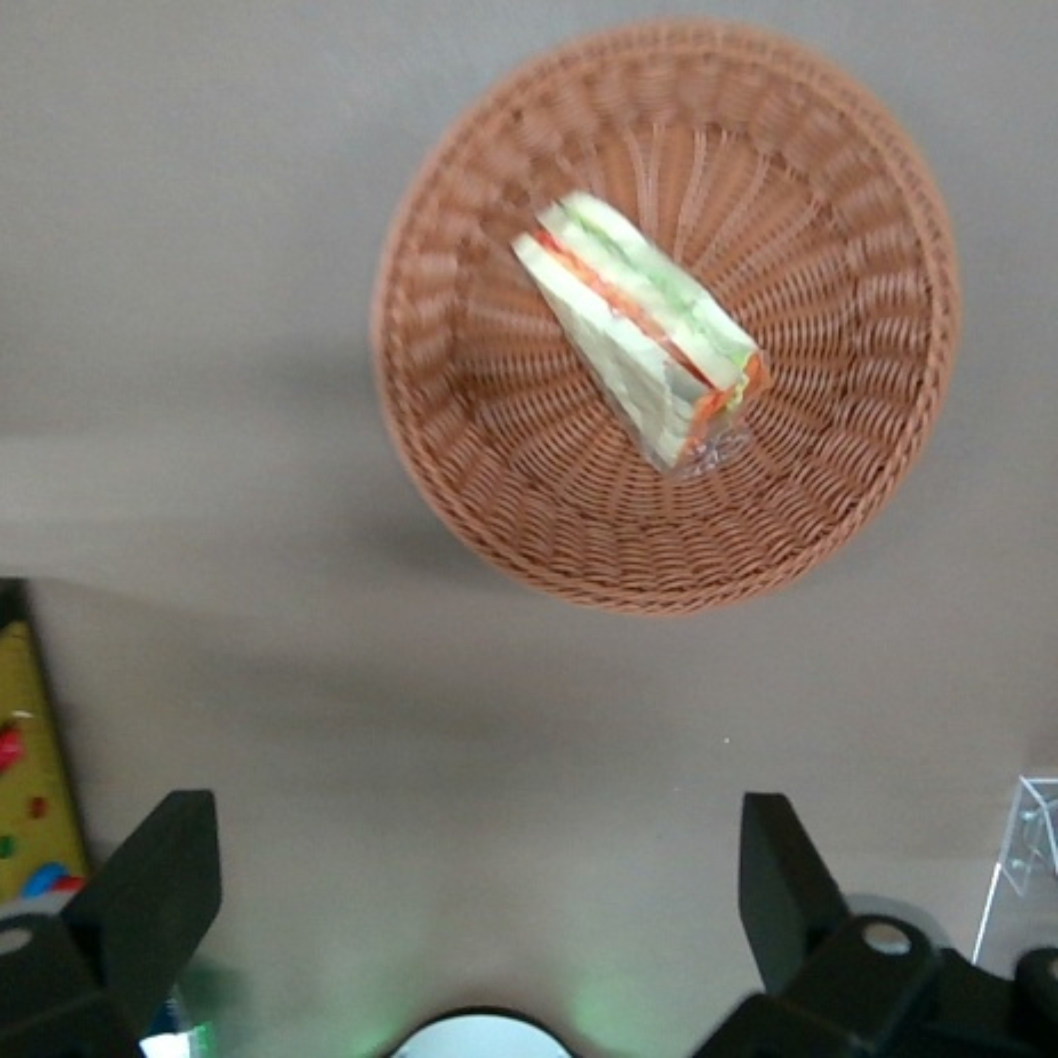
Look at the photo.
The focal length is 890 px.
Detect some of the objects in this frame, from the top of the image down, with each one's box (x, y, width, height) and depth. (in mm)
brown wicker basket: [372, 21, 588, 594], 449 mm
wrapped sandwich: [512, 192, 256, 281], 389 mm

